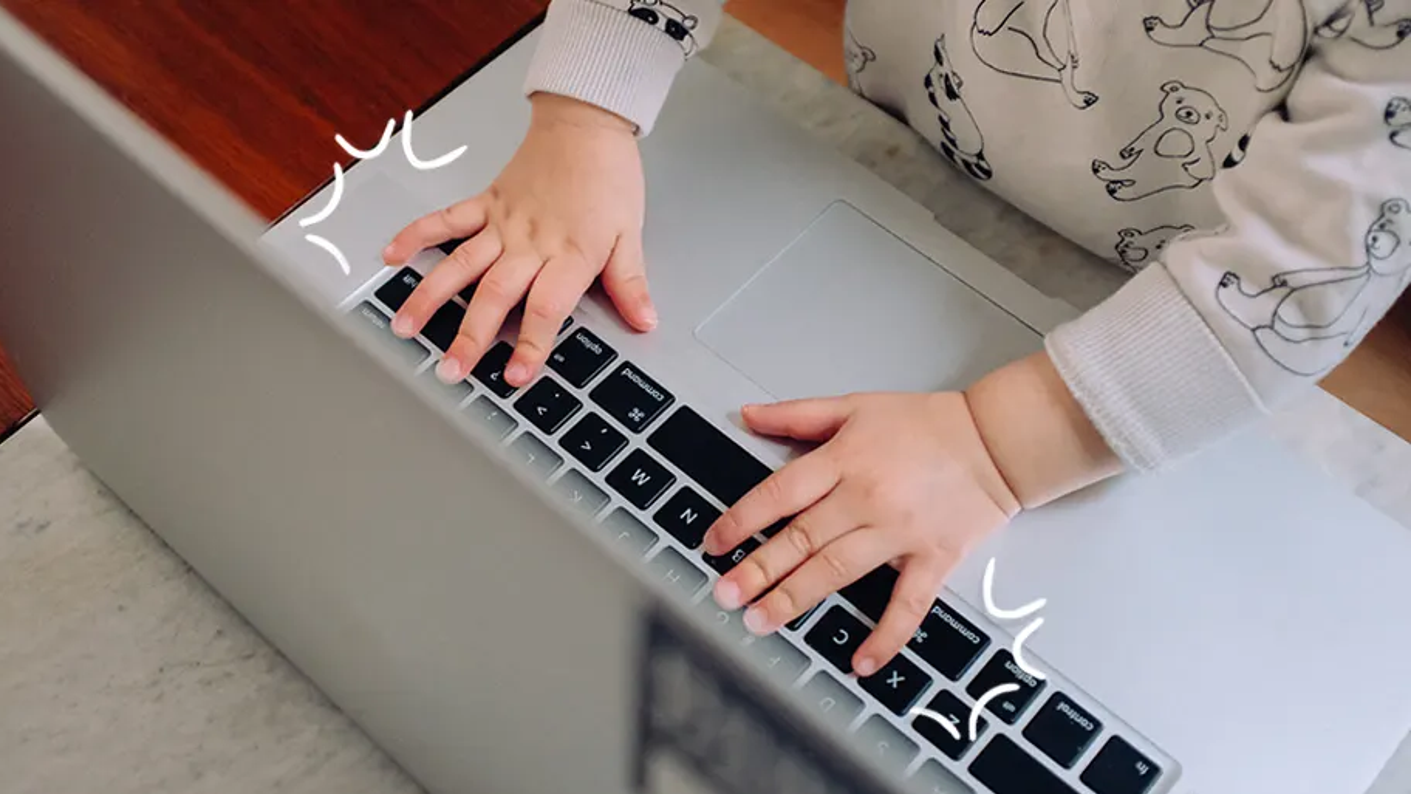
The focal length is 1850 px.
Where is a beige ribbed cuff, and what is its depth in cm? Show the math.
Location: (1151, 373)
Opposite edges: (1086, 313), (1221, 438)
Apparent size = √((1221 − 1086)² + (438 − 313)²) = 184 px
Real size ≈ 5.4 cm
Distance from the camera = focal length × real size / apparent size = 1850 × 5.4 / 184 = 54.3 cm
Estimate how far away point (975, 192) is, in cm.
69.2
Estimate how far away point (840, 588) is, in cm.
51.0
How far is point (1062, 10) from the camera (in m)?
0.633
